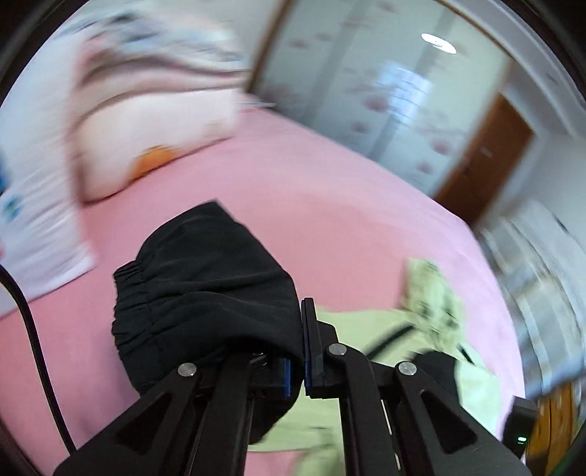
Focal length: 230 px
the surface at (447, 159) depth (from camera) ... 1.60 meters
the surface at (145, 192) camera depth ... 0.37 meters
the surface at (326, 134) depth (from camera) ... 1.81 meters
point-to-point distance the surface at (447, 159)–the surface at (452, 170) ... 0.13 meters
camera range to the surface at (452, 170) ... 1.64 meters
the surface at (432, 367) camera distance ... 0.30 meters
